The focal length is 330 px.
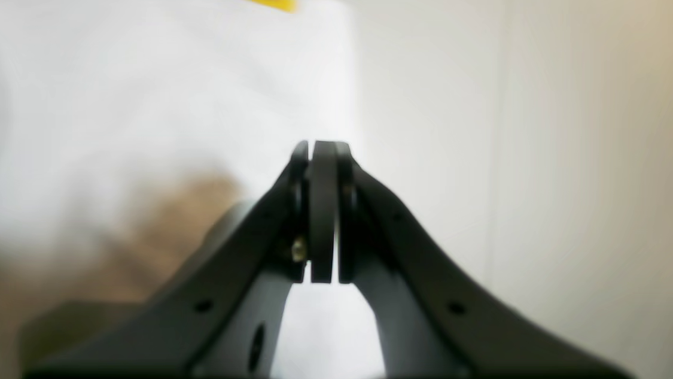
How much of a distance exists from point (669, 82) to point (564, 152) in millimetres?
254

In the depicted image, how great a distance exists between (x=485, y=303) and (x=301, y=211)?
5.3 cm

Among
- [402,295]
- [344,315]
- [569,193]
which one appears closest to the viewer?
[402,295]

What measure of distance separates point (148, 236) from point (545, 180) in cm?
33.9

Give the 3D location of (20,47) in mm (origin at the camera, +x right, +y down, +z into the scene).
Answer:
(-160, -72, 160)

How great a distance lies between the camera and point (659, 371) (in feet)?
1.258

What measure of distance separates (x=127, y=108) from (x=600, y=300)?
45.5 centimetres

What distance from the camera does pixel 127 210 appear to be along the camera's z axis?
17.5 cm

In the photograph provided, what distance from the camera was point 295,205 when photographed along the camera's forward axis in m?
0.093

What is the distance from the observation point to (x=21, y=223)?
156mm

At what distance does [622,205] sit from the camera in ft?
1.224

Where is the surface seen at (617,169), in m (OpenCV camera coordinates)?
(0.316, -0.023, 0.373)

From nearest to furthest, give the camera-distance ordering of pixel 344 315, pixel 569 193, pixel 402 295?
pixel 402 295 → pixel 344 315 → pixel 569 193

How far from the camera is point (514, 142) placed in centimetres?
30.7

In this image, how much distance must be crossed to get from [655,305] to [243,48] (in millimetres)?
524

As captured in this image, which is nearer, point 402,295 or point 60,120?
point 402,295

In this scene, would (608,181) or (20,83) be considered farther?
(608,181)

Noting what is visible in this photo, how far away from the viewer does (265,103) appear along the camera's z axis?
211 millimetres

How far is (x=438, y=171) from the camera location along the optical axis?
26.8 centimetres

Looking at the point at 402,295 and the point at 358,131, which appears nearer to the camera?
the point at 402,295

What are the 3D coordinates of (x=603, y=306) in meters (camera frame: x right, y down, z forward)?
(0.280, 0.122, 0.346)

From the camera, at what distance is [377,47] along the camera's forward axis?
252mm

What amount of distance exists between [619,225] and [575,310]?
0.389 ft
